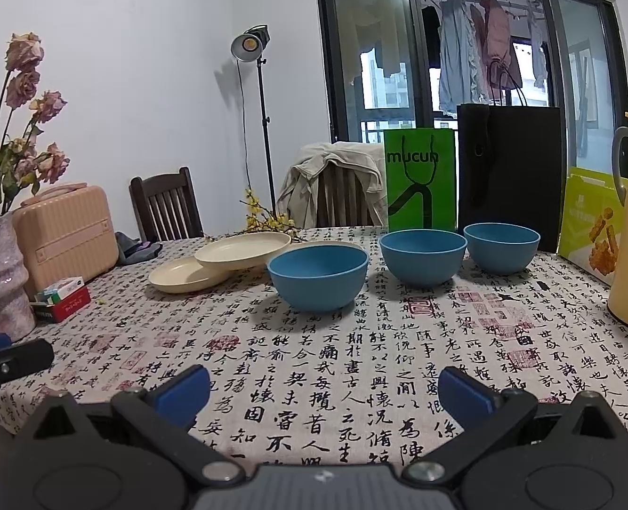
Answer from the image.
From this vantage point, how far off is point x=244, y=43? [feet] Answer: Somewhere near 5.9 feet.
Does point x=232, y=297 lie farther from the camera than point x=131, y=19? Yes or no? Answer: no
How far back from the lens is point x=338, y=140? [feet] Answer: Point x=338, y=140 sits about 7.6 feet away.
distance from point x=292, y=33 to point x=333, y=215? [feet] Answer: The distance is about 4.6 feet.
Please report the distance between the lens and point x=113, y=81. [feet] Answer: Roughly 3.5 feet.
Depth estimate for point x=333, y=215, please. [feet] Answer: Roughly 5.6 feet from the viewpoint.
